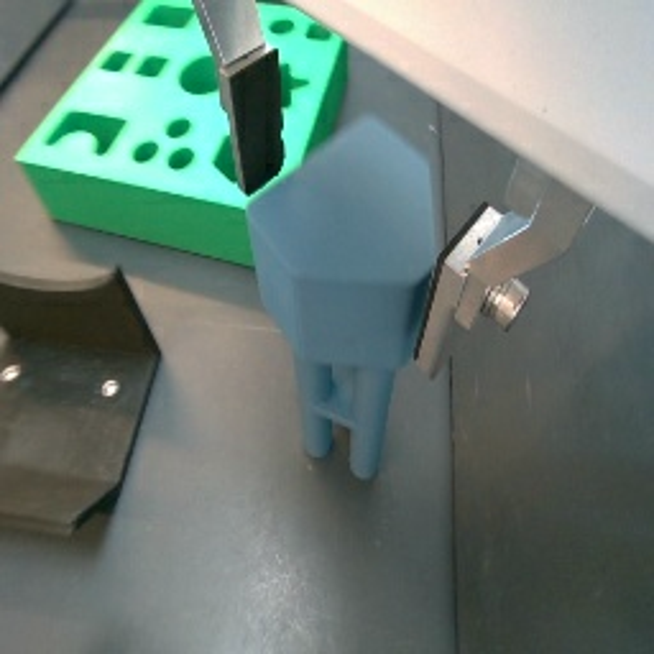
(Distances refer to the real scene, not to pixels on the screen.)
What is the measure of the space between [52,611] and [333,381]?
0.608 ft

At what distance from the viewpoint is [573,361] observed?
0.206m

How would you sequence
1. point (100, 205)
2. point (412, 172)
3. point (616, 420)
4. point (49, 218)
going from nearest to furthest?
point (412, 172) → point (616, 420) → point (100, 205) → point (49, 218)

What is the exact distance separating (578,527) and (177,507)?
0.707ft

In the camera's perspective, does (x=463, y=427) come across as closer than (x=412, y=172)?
No

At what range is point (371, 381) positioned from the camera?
17.8 cm

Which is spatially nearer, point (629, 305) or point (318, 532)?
point (629, 305)

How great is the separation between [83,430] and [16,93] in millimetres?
368

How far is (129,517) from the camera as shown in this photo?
24.3cm

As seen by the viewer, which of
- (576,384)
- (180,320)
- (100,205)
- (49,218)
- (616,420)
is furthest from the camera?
(49,218)

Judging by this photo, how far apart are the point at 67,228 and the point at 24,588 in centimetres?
22.7

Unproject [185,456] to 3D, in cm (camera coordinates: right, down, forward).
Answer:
(-8.7, 6.3, 25.9)

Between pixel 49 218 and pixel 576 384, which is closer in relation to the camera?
pixel 576 384

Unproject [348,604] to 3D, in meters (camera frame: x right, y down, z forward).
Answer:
(0.016, 0.115, 0.218)

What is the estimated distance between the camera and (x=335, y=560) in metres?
0.229

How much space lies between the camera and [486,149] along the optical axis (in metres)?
0.332

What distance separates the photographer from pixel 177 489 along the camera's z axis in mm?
249

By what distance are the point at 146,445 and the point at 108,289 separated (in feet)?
0.264

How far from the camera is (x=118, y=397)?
0.889 feet

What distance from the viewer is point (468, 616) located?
0.666 ft

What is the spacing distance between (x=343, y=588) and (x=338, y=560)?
11mm

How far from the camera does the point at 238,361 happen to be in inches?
11.36

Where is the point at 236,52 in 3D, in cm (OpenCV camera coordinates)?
(-2.8, -6.9, 13.3)
